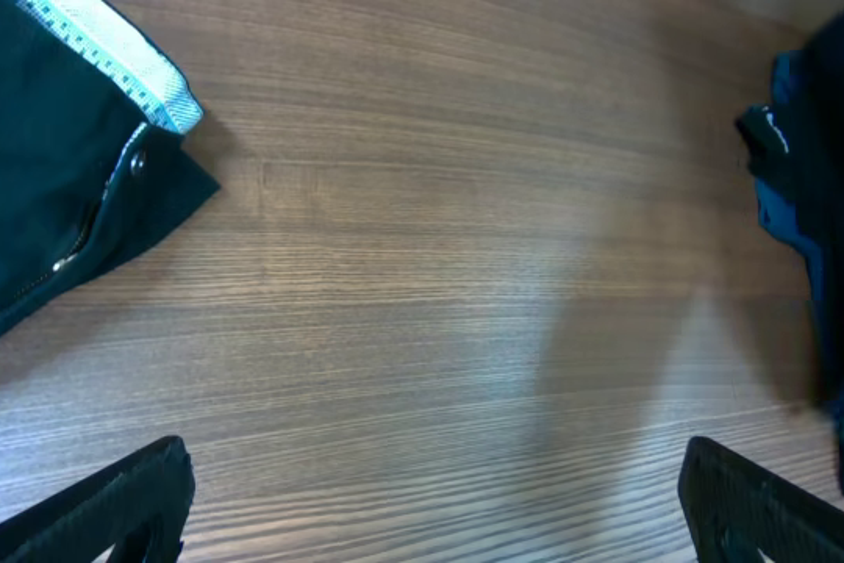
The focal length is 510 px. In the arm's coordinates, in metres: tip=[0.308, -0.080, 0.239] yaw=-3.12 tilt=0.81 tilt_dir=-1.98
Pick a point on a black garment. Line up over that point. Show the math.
Black garment: pixel (72, 182)
Spot straight below the gripper: (275, 429)
Gap right in the image ≈ -0.110 m
Gap up in the image ≈ 0.111 m
Image right, in the arm's axes = (cos(yaw), sin(yaw)) = (cos(-3.12), sin(-3.12)) = (-1.000, -0.022)
Image up, in the arm's axes = (-sin(yaw), cos(yaw)) = (0.022, -1.000)
Move = gap right × image right + gap up × image up = -0.110 × (-1.000, -0.022) + 0.111 × (0.022, -1.000) = (0.112, -0.109) m
New position = tip + move = (0.308, -0.080) + (0.112, -0.109) = (0.420, -0.189) m
Distance to move = √(0.112² + (-0.109)²) = 0.156 m
Already lined up (within 0.02 m)? 0.156 ≥ 0.02, so no
